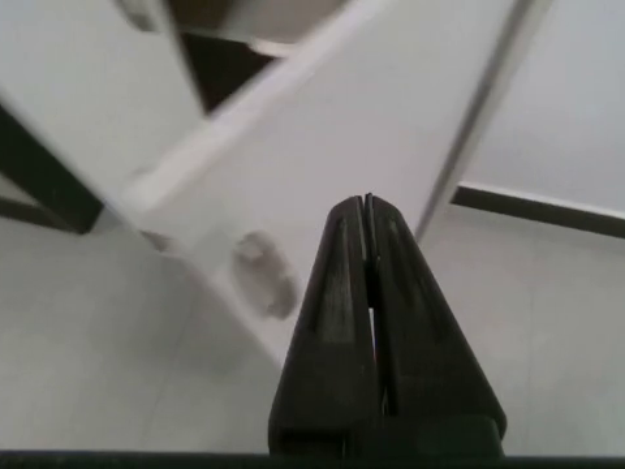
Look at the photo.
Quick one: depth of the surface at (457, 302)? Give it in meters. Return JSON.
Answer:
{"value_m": 0.849}
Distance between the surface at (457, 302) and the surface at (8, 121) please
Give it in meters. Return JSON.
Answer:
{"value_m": 0.898}
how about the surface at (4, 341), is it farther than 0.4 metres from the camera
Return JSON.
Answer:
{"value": true}
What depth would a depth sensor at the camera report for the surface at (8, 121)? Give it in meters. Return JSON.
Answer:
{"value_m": 0.777}
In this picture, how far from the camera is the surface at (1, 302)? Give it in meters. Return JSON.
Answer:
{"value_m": 0.958}
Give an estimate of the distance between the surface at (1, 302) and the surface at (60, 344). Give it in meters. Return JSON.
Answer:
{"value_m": 0.179}
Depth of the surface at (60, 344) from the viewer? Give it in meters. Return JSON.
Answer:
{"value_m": 0.908}
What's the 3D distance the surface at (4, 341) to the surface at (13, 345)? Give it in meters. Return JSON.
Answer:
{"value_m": 0.023}
